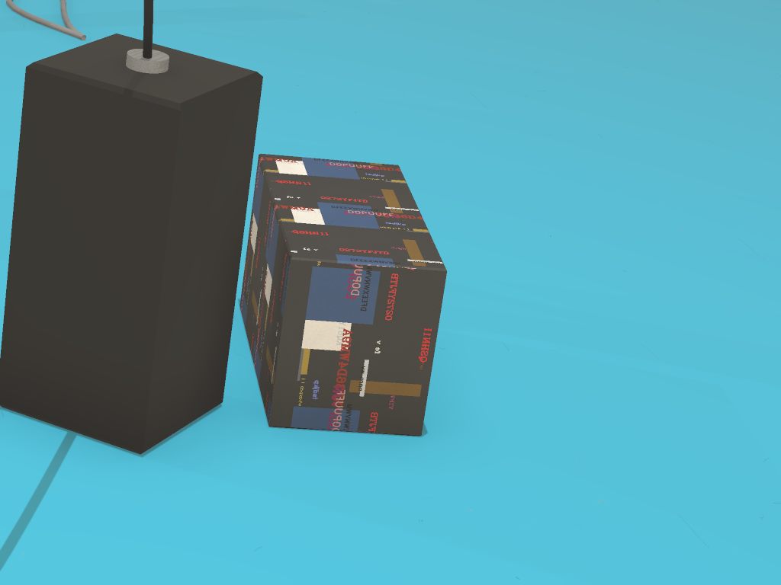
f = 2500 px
Query: The box at (340, 296) or the spot at pixel (606, 334), farther from camera?
Result: The spot at pixel (606, 334)
Query: how far away is the spot at pixel (162, 391) from the camera in this shot
No need to be exact.
Result: 100cm
Query: From where this photo was taken, how far away is the spot at pixel (120, 60)? No need to be exact.
Result: 99cm
Query: From where this photo was taken, how far away is the spot at pixel (321, 375)? No need to be exact.
Result: 104cm
Query: Compute the depth of the spot at pixel (154, 314) in camera coordinates. No need to be exact.
Result: 98cm
Query: depth from camera for the spot at pixel (98, 212)
No need to be exact.
Result: 98cm
